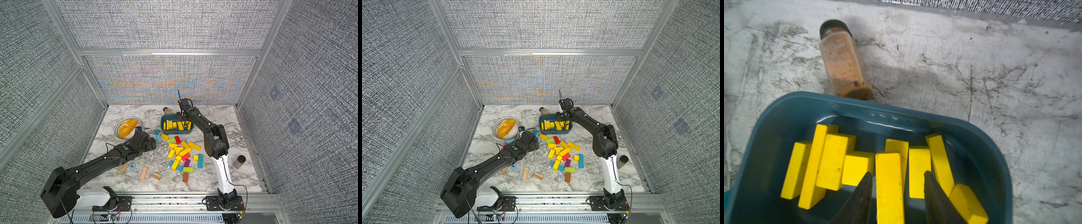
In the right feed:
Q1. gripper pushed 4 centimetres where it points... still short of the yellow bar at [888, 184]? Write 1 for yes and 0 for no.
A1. 0

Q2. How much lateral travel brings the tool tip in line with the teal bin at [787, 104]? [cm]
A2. Left by 11.9 centimetres

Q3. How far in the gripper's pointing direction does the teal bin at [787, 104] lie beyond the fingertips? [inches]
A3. 2.3 inches

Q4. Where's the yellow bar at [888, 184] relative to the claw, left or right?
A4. Left

